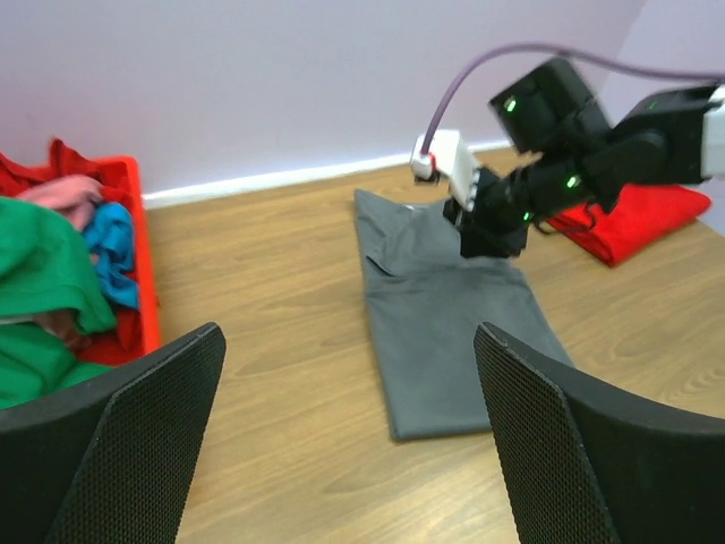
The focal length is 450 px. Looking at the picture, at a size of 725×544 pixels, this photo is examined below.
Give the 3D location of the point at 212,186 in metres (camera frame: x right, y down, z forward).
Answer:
(-0.234, -0.139, 0.677)

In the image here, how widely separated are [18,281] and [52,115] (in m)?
0.28

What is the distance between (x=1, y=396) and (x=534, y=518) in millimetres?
428

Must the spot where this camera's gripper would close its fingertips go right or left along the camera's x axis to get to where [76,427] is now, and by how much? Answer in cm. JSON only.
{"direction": "left", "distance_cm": 4.3}

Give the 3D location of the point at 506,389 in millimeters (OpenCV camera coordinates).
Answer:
(37, 30, 117)

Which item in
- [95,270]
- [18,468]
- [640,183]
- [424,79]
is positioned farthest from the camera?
[424,79]

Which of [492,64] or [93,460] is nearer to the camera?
[93,460]

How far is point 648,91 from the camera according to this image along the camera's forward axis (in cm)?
82.0

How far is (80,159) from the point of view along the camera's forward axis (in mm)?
487

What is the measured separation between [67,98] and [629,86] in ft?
3.08

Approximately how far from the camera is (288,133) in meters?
0.68

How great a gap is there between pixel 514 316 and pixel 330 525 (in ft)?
1.04

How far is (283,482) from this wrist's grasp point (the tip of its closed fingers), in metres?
0.30

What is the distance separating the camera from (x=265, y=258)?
584 millimetres

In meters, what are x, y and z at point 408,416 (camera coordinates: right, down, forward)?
(0.042, 0.135, 0.431)

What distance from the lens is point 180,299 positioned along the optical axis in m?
0.52

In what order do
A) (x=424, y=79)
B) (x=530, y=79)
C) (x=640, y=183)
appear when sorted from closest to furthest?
(x=640, y=183), (x=530, y=79), (x=424, y=79)

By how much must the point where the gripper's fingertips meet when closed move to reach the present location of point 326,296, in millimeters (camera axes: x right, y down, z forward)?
(-41, 4, 398)

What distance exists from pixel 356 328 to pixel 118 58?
427mm

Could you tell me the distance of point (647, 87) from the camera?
0.82m

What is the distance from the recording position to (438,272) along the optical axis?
58.7 cm

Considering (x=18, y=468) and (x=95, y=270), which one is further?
(x=95, y=270)

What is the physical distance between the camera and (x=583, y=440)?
75 mm

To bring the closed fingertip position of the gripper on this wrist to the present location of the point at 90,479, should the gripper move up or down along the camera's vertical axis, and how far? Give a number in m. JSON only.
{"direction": "down", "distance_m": 0.017}

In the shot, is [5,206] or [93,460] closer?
[93,460]

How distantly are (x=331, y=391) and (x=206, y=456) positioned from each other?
0.431 ft

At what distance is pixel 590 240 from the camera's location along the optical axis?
0.65 metres
